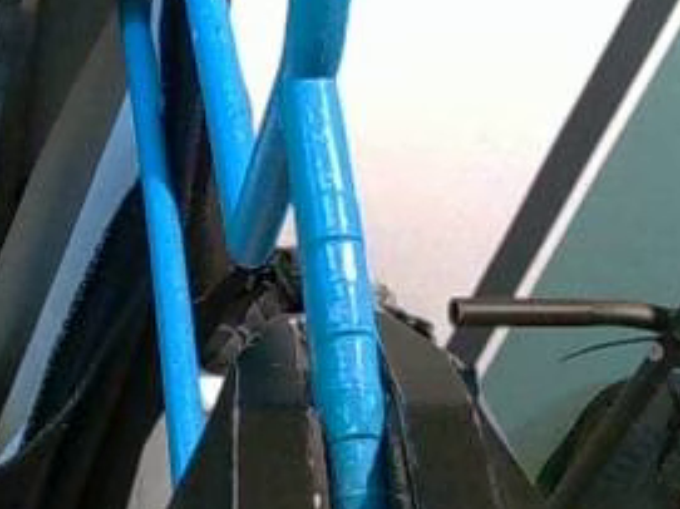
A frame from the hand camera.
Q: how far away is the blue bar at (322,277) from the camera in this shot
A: ~84 mm.
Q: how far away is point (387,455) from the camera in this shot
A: ~80 mm.
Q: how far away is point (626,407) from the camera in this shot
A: ~710 mm.
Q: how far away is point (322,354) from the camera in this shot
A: ~82 mm.
